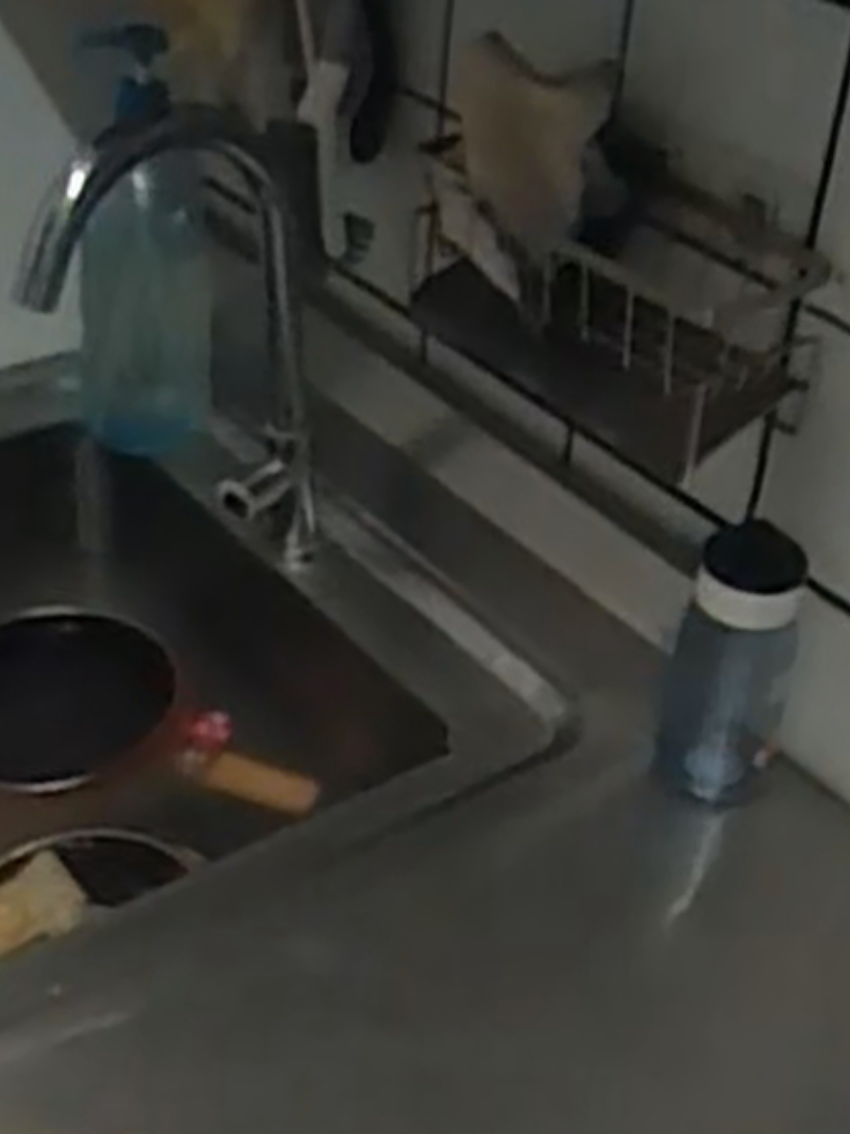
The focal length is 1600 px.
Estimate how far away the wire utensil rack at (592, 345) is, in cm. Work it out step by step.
Edges: (462, 259), (786, 428)
Real size ≈ 20.2 cm
Apparent size = √((786 − 462)² + (428 − 259)²) = 365 px
Depth = focal length × real size ÷ apparent size = 1600 × 20.2 ÷ 365 = 88.5 cm
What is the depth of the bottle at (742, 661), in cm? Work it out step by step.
Edges: (762, 519), (698, 801)
Real size ≈ 16.2 cm
Apparent size = √((762 − 698)² + (801 − 519)²) = 289 px
Depth = focal length × real size ÷ apparent size = 1600 × 16.2 ÷ 289 = 89.7 cm
